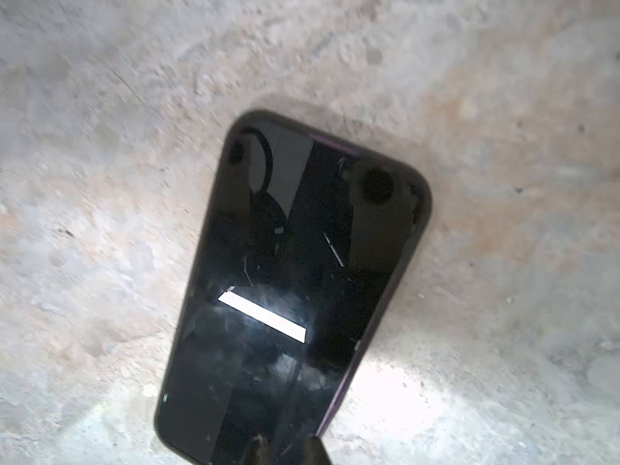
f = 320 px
Is the phone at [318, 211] on the gripper's right or left side?
right
Quick check: fingertips to the phone, along the approach axis, how far in mm? Digits only.
48
In its own camera frame, must the tool tip rise or drop to point straight at the phone?
up
